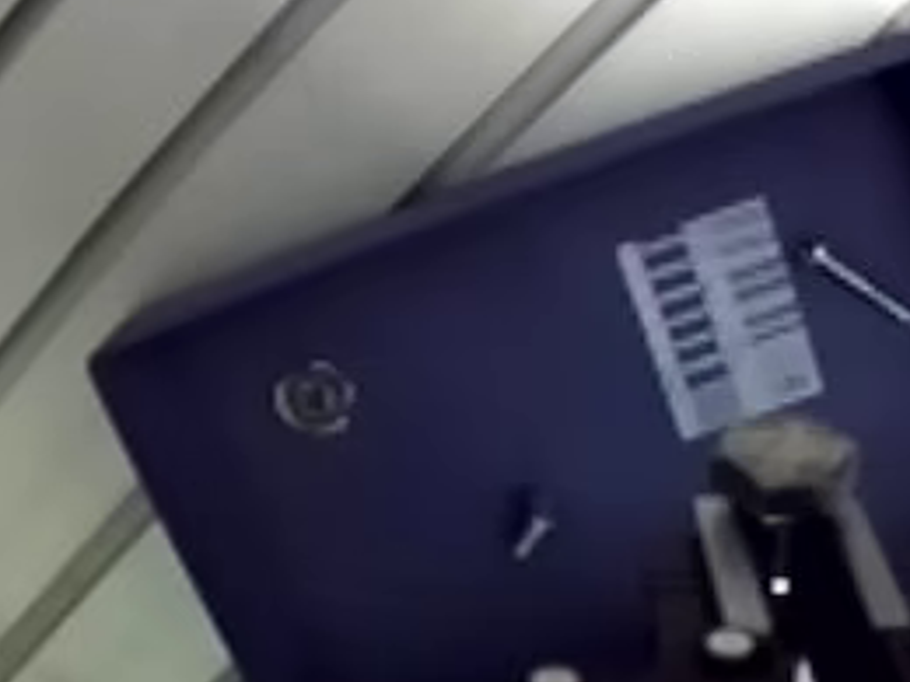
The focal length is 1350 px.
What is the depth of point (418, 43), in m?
0.291
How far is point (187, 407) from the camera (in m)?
0.309
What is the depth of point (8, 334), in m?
0.319
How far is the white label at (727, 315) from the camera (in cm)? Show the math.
Actual span ≈ 3.6 cm
Endpoints: (649, 342), (795, 292)
Span in the image = sqrt((795 - 649)^2 + (342 - 292)^2) = 154 px
Distance from the camera = focal length * actual span / span in the image = 1350 * 3.6 / 154 = 31.6 cm
